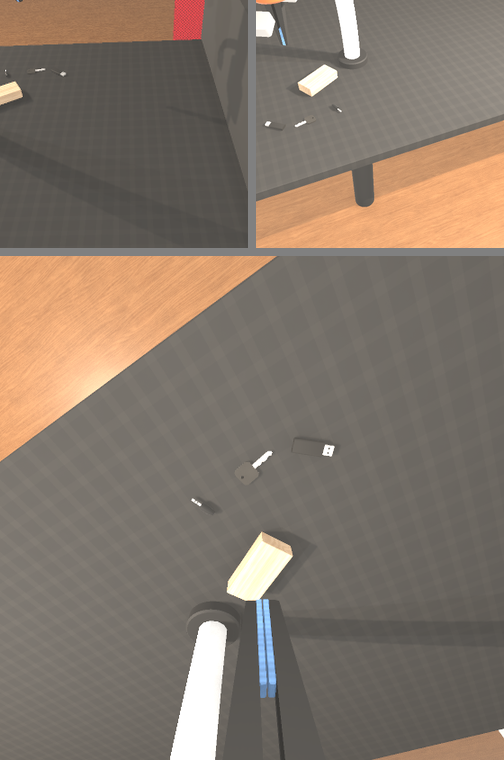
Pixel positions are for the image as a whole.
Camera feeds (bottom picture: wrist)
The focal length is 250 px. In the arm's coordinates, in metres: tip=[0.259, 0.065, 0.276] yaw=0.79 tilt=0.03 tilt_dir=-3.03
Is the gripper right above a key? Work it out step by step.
Key: at (250, 470)
Going straight down, the gripper lands at: (257, 469)
Gap right in the image ≈ -0.008 m
Gap up in the image ≈ 0.000 m
Image right, in the arm's axes = (cos(yaw), sin(yaw)) = (cos(0.79), sin(0.79)) = (0.704, 0.710)
Image up, in the arm's axes = (-sin(yaw), cos(yaw)) = (-0.710, 0.704)
Move = gap right · image right + gap up · image up = -0.008 · (0.704, 0.710) + 0.000 · (-0.710, 0.704) = (-0.006, -0.006) m
New position = tip + move = (0.259, 0.065) + (-0.006, -0.006) = (0.253, 0.059) m
Distance to move = √((-0.006)² + (-0.006)²) = 0.008 m
Lined up (within 0.02 m)? 0.008 < 0.02, so yes
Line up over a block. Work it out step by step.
Block: at (259, 567)
Going straight down, the gripper lands at: (257, 469)
Gap right in the image ≈ 0.005 m
Gap up in the image ≈ -0.133 m
Image right, in the arm's axes = (cos(yaw), sin(yaw)) = (cos(0.79), sin(0.79)) = (0.704, 0.710)
Image up, in the arm's axes = (-sin(yaw), cos(yaw)) = (-0.710, 0.704)
Move = gap right · image right + gap up · image up = 0.005 · (0.704, 0.710) + (-0.133) · (-0.710, 0.704) = (0.098, -0.090) m
New position = tip + move = (0.259, 0.065) + (0.098, -0.090) = (0.357, -0.025) m
Distance to move = √(0.098² + (-0.090)²) = 0.133 m
Lined up to begin with (within 0.02 m)? 0.133 ≥ 0.02, so no
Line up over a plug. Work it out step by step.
Plug: at (204, 507)
Going straight down, the gripper lands at: (257, 469)
Gap right in the image ≈ -0.068 m
Gap up in the image ≈ -0.049 m
Image right, in the arm's axes = (cos(yaw), sin(yaw)) = (cos(0.79), sin(0.79)) = (0.704, 0.710)
Image up, in the arm's axes = (-sin(yaw), cos(yaw)) = (-0.710, 0.704)
Move = gap right · image right + gap up · image up = -0.068 · (0.704, 0.710) + (-0.049) · (-0.710, 0.704) = (-0.013, -0.083) m
New position = tip + move = (0.259, 0.065) + (-0.013, -0.083) = (0.246, -0.018) m
Distance to move = √((-0.013)² + (-0.083)²) = 0.084 m
Lined up to begin with (within 0.02 m)? 0.084 ≥ 0.02, so no
